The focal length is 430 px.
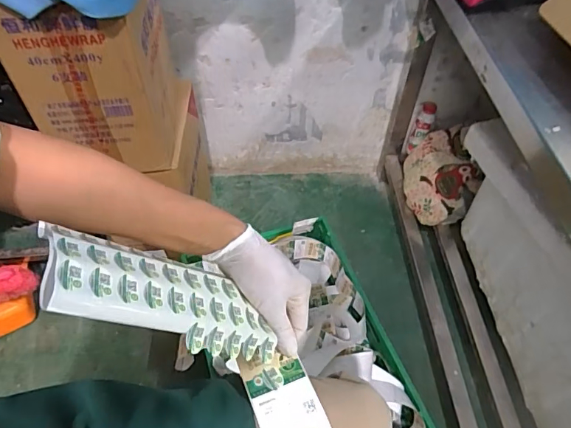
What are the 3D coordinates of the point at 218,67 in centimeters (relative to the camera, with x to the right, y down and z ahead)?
(-19.5, -42.8, 125.8)

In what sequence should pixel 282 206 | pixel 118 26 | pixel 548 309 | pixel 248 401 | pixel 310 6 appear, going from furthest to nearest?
pixel 282 206 > pixel 310 6 > pixel 548 309 > pixel 118 26 > pixel 248 401

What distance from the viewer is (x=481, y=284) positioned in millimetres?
1160

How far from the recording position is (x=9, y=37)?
68.1 centimetres

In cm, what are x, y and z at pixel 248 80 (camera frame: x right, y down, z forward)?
(-11.2, -40.4, 129.8)

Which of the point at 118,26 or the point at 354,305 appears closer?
the point at 118,26

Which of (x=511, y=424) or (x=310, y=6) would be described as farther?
(x=310, y=6)

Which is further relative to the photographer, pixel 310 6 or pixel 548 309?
pixel 310 6

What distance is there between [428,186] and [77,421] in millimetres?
1117

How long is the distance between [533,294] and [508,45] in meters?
0.514

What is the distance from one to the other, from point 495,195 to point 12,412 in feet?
3.493

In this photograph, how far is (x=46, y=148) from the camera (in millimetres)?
343

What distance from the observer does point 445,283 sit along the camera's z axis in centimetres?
130.3

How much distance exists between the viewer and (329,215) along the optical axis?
1520 mm

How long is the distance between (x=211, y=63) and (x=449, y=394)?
1.082 meters

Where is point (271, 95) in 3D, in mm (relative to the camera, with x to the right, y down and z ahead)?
(-45, -371, 1347)

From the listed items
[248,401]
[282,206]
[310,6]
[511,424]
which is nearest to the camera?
[248,401]

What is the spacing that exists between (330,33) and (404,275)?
766 mm

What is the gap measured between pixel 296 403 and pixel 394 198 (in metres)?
1.161

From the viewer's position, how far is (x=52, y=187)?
34.8 centimetres

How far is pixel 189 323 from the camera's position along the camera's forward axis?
1.103ft

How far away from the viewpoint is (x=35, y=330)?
119.5 centimetres

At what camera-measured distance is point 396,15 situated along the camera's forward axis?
121.0 cm
